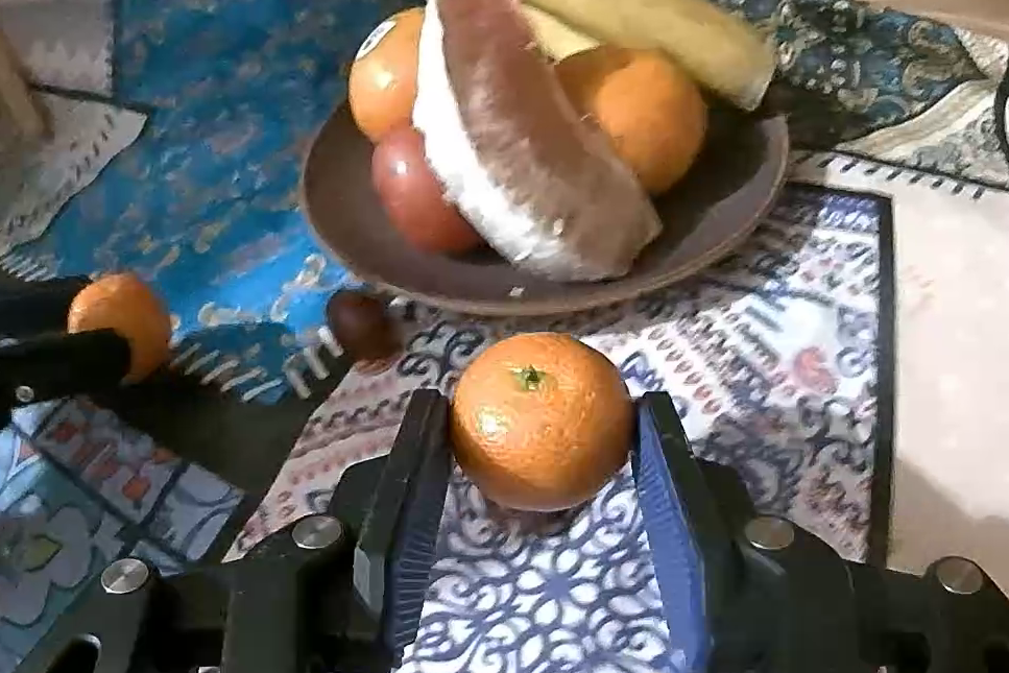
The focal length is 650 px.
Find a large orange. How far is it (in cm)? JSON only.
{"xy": [539, 413], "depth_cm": 11.0}
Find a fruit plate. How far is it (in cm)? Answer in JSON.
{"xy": [737, 178], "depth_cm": 22.7}
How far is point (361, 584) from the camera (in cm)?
6.7
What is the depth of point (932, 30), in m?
0.247
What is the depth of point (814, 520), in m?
0.145
